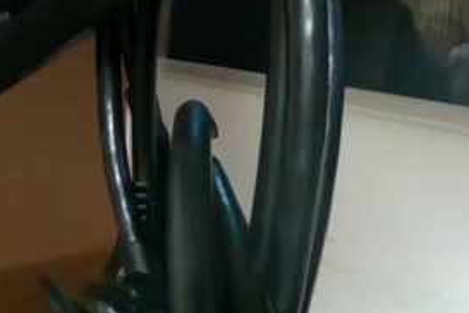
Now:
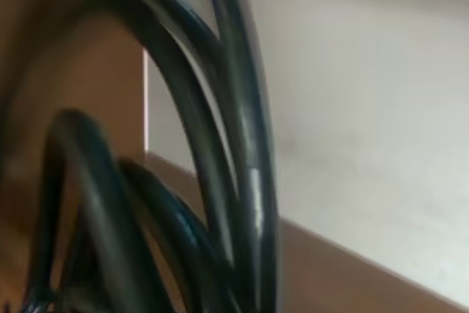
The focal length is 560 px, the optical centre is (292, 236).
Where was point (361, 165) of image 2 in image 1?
[335, 260]
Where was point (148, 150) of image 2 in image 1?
hidden
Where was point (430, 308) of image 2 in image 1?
out of view
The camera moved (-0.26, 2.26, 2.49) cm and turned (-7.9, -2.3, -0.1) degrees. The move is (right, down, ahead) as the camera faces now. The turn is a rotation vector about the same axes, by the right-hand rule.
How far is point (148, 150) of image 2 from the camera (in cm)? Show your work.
In image 1: hidden, so can't triangulate
Depth by eye ≈ 116.6 cm
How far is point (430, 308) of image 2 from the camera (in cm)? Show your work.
In image 1: out of view, so can't triangulate
Depth by eye ≈ 74.8 cm
